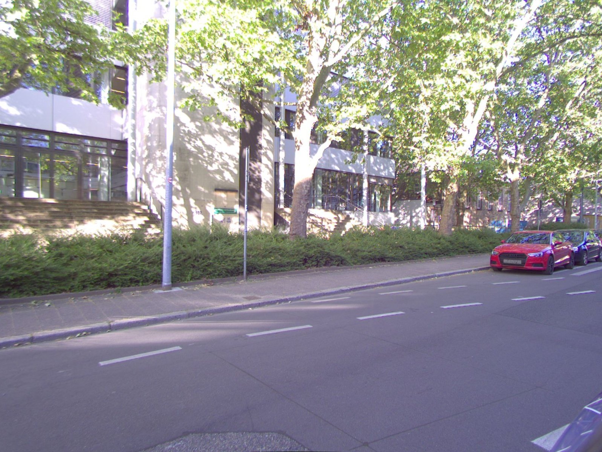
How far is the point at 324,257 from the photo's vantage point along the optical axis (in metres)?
11.4

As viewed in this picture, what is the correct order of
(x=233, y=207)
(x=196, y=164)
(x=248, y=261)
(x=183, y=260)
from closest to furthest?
(x=183, y=260)
(x=248, y=261)
(x=196, y=164)
(x=233, y=207)

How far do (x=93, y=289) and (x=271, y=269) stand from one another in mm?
4317

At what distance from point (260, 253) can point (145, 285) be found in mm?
3243

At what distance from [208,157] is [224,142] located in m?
1.17

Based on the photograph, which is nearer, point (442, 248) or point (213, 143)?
point (442, 248)

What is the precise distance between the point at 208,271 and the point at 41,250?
3.40 metres

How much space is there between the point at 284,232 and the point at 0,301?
7.65 m

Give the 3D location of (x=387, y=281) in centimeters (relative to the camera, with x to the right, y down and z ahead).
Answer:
(229, 142, 997)

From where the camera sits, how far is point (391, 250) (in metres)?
13.9

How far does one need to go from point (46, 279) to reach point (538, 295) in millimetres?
9973

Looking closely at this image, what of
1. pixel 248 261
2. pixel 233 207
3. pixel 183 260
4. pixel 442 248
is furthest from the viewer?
pixel 233 207

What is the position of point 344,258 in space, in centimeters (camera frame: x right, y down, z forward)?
(141, 99, 1202)

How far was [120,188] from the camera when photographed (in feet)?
70.3

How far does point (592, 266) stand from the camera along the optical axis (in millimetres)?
14238

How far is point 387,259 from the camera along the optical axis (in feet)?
44.4

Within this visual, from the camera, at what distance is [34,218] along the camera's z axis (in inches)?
488

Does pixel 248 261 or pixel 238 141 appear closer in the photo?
pixel 248 261

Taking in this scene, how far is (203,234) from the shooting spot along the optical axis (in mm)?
10268

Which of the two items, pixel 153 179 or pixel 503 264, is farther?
pixel 153 179

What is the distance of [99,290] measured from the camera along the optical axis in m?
7.26

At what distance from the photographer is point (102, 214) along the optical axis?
14345mm

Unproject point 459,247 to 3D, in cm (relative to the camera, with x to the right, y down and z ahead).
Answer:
(704, 90, 1663)
